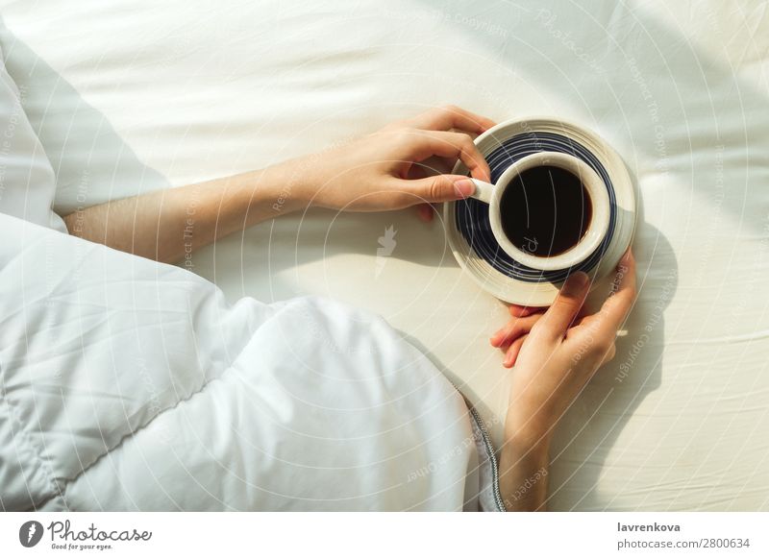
Straight-line distance, the white ceramic coffee cup located at (589, 188) to the white saucer located at (535, 142): 7.0 centimetres.
The segment joining the spot at (738, 169) and the spot at (359, 160) has a length of 32.7 centimetres.
The range from the camera to the white saucer located at (535, 142) is 71.0 centimetres.
